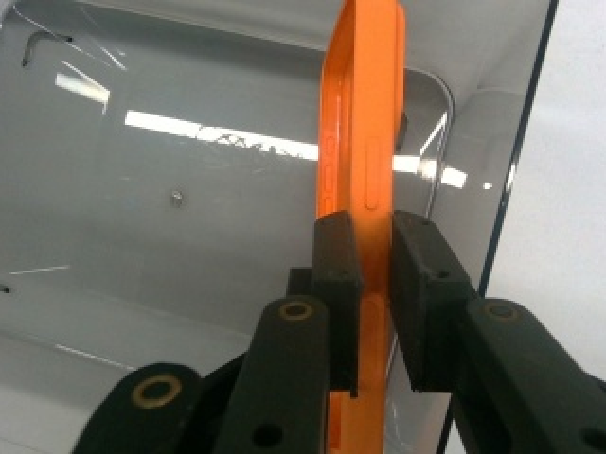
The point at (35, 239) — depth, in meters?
roughly 0.208 meters
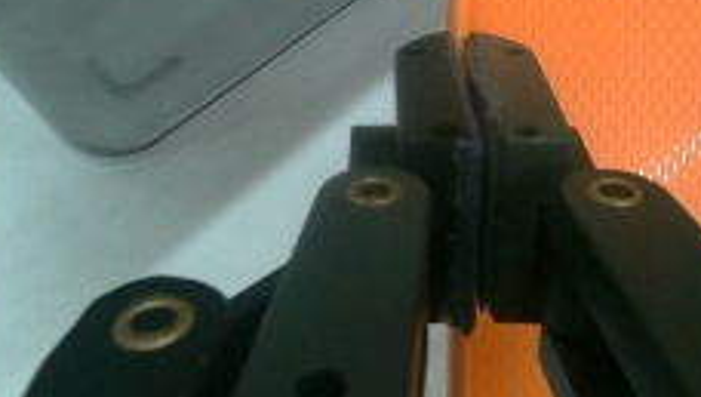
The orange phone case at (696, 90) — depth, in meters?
roughly 0.115 meters
